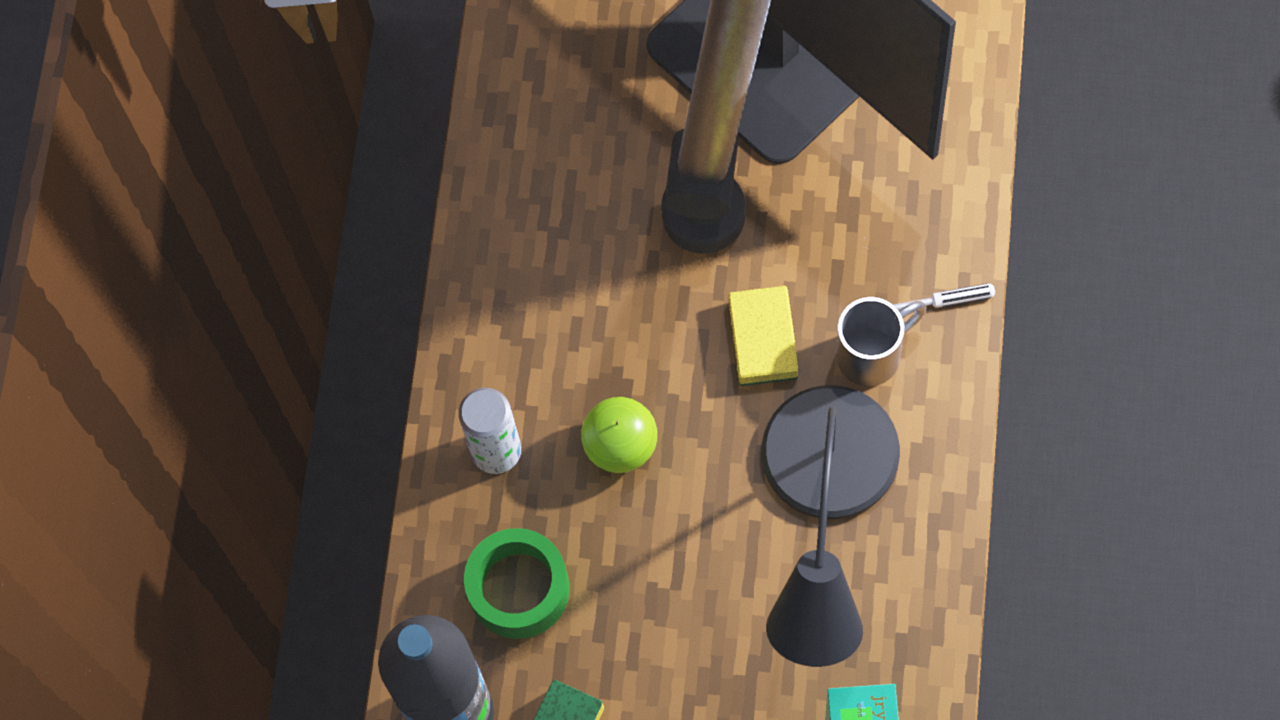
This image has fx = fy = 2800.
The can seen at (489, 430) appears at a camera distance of 9.3 ft.
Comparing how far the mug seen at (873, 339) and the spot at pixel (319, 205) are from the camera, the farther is the spot at pixel (319, 205).
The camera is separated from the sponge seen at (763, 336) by 9.7 ft.
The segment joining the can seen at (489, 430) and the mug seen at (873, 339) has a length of 1.4 ft.
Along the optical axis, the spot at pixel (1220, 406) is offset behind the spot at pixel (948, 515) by 3.0 ft.
